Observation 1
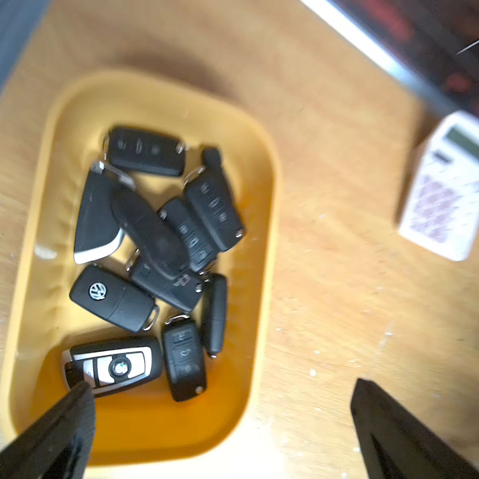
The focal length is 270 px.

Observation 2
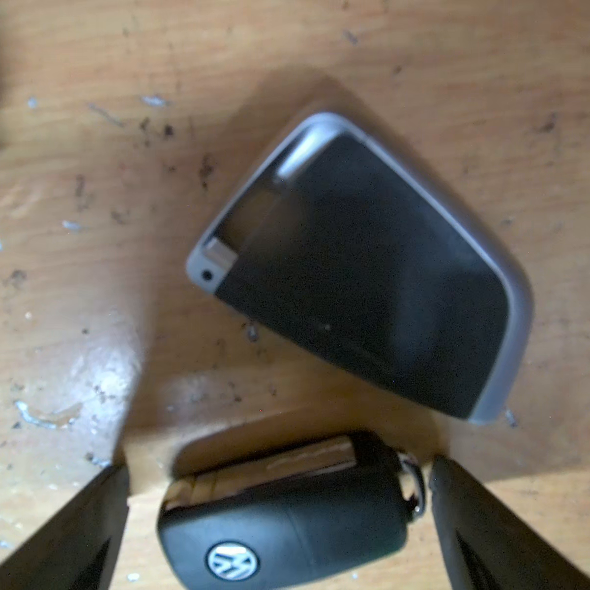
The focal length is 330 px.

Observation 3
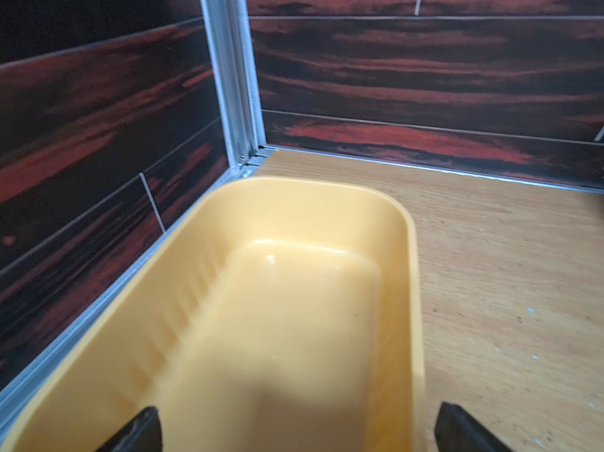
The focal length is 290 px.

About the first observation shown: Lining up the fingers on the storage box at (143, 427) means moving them 6.2 centimeters to the left and 13.5 centimeters down.
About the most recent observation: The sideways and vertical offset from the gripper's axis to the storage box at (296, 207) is 0.1 centimeters to the right and 1.0 centimeters up.
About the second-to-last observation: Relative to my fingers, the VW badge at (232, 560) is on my left.
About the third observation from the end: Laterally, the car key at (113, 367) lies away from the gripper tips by 8.8 centimeters to the left.
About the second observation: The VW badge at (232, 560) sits 8.4 centimeters from the camera.
